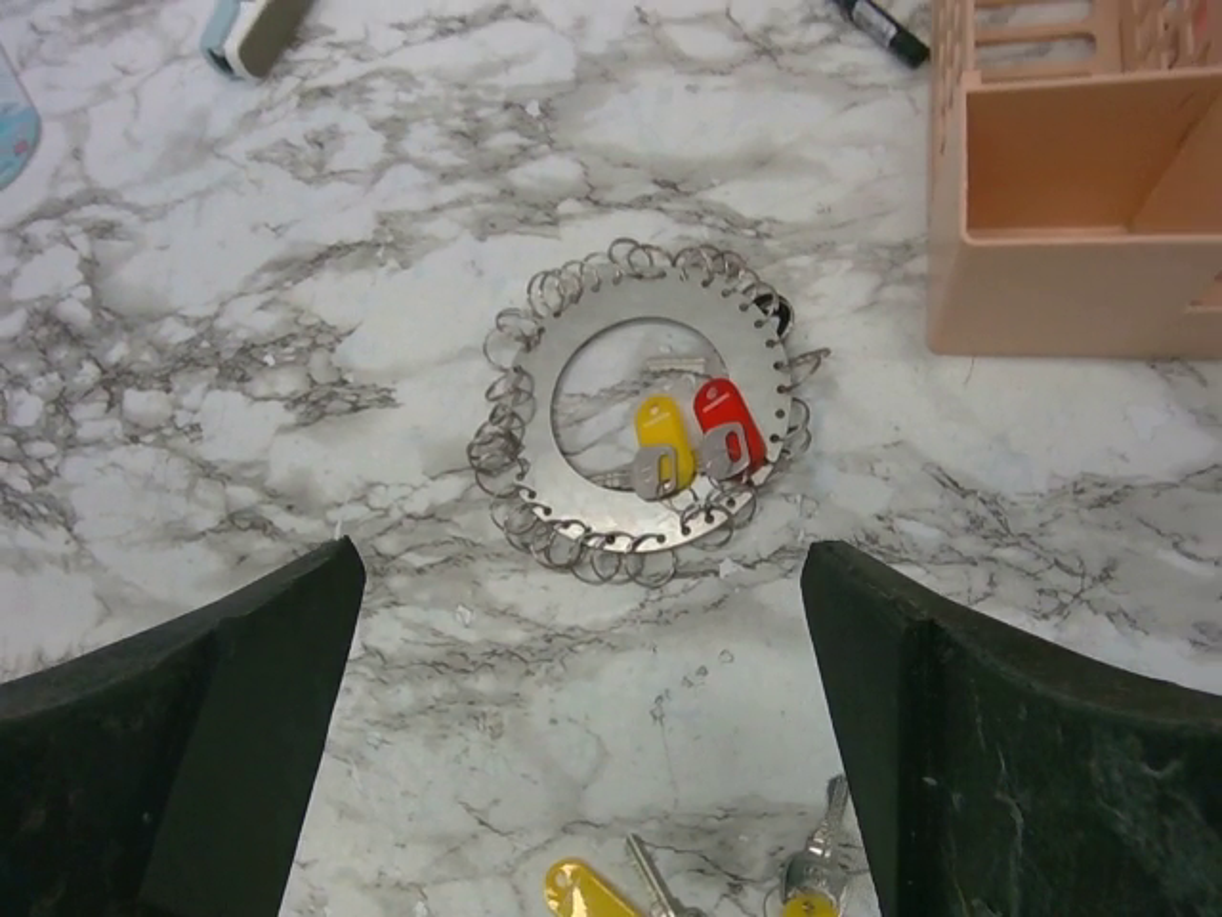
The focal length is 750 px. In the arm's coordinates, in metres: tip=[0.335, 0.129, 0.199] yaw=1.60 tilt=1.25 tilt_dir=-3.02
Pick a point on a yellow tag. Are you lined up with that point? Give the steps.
Yellow tag: pixel (575, 889)
Where the gripper would land if lowered vertically: (709, 650)
Offset right in the picture ≈ -0.059 m
Offset up in the picture ≈ -0.091 m
Picture right, in the arm's axes = (cos(yaw), sin(yaw)) = (cos(1.60), sin(1.60)) = (-0.029, 1.000)
Picture up, in the arm's axes = (-sin(yaw), cos(yaw)) = (-1.000, -0.029)
Move = offset right · picture right + offset up · picture up = -0.059 · (-0.029, 1.000) + (-0.091) · (-1.000, -0.029) = (0.093, -0.056) m
New position = tip + move = (0.335, 0.129) + (0.093, -0.056) = (0.428, 0.073) m
Length of the move = √(0.093² + (-0.056)²) = 0.109 m
Lined up (within 0.02 m)? 0.109 ≥ 0.02, so no
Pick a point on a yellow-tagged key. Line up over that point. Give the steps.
Yellow-tagged key: pixel (663, 469)
Where the gripper would land if lowered vertically: (709, 650)
Offset right in the picture ≈ -0.015 m
Offset up in the picture ≈ 0.079 m
Picture right, in the arm's axes = (cos(yaw), sin(yaw)) = (cos(1.60), sin(1.60)) = (-0.029, 1.000)
Picture up, in the arm's axes = (-sin(yaw), cos(yaw)) = (-1.000, -0.029)
Move = offset right · picture right + offset up · picture up = -0.015 · (-0.029, 1.000) + 0.079 · (-1.000, -0.029) = (-0.079, -0.017) m
New position = tip + move = (0.335, 0.129) + (-0.079, -0.017) = (0.256, 0.112) m
Length of the move = √((-0.079)² + (-0.017)²) = 0.081 m
Already lined up (within 0.02 m)? 0.081 ≥ 0.02, so no
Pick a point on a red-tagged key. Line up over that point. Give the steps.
Red-tagged key: pixel (732, 449)
Where the gripper would land if lowered vertically: (709, 650)
Offset right in the picture ≈ 0.016 m
Offset up in the picture ≈ 0.082 m
Picture right, in the arm's axes = (cos(yaw), sin(yaw)) = (cos(1.60), sin(1.60)) = (-0.029, 1.000)
Picture up, in the arm's axes = (-sin(yaw), cos(yaw)) = (-1.000, -0.029)
Move = offset right · picture right + offset up · picture up = 0.016 · (-0.029, 1.000) + 0.082 · (-1.000, -0.029) = (-0.082, 0.014) m
New position = tip + move = (0.335, 0.129) + (-0.082, 0.014) = (0.253, 0.143) m
Length of the move = √((-0.082)² + 0.014²) = 0.083 m
Already lined up (within 0.02 m)? 0.083 ≥ 0.02, so no
